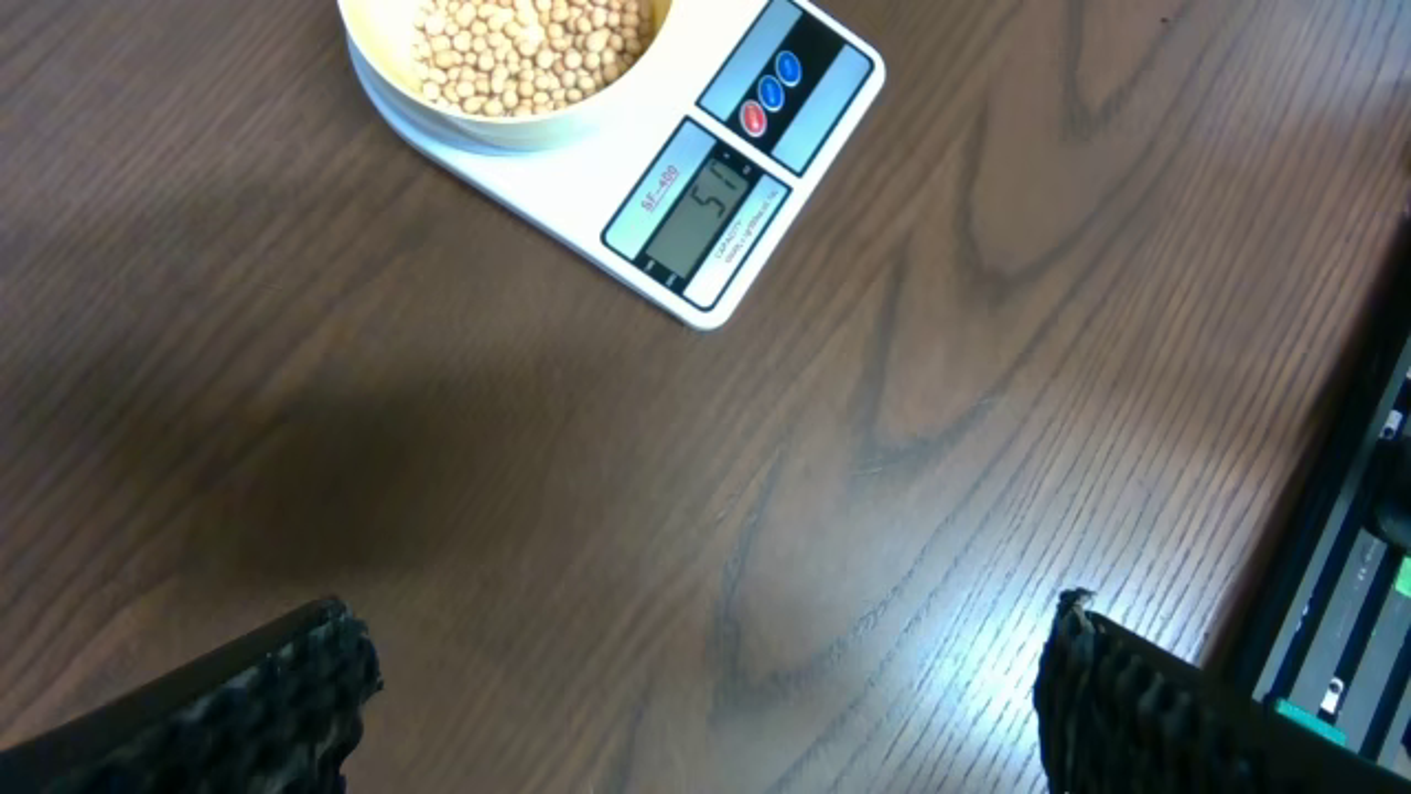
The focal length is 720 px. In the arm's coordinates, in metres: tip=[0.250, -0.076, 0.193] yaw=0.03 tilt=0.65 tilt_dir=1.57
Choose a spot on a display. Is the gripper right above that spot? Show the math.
Display: pixel (713, 197)
Going straight down, the gripper lands at: (696, 576)
Error right in the image ≈ 0.004 m
Error up in the image ≈ 0.157 m
Image right, in the arm's axes = (cos(yaw), sin(yaw)) = (cos(0.03), sin(0.03)) = (1.000, 0.030)
Image up, in the arm's axes = (-sin(yaw), cos(yaw)) = (-0.030, 1.000)
Move = error right · image right + error up · image up = 0.004 · (1.000, 0.030) + 0.157 · (-0.030, 1.000) = (-0.001, 0.157) m
Goal = tip + move = (0.250, -0.076) + (-0.001, 0.157) = (0.249, 0.081) m
Distance to move = √((-0.001)² + 0.157²) = 0.157 m
Lined up (within 0.02 m)? 0.157 ≥ 0.02, so no
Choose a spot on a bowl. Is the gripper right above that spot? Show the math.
Bowl: pixel (384, 43)
Going straight down, the gripper lands at: (696, 576)
Error right in the image ≈ -0.131 m
Error up in the image ≈ 0.210 m
Image right, in the arm's axes = (cos(yaw), sin(yaw)) = (cos(0.03), sin(0.03)) = (1.000, 0.030)
Image up, in the arm's axes = (-sin(yaw), cos(yaw)) = (-0.030, 1.000)
Move = error right · image right + error up · image up = -0.131 · (1.000, 0.030) + 0.210 · (-0.030, 1.000) = (-0.137, 0.206) m
Goal = tip + move = (0.250, -0.076) + (-0.137, 0.206) = (0.113, 0.130) m
Distance to move = √((-0.137)² + 0.206²) = 0.247 m
Lined up (within 0.02 m)? 0.247 ≥ 0.02, so no
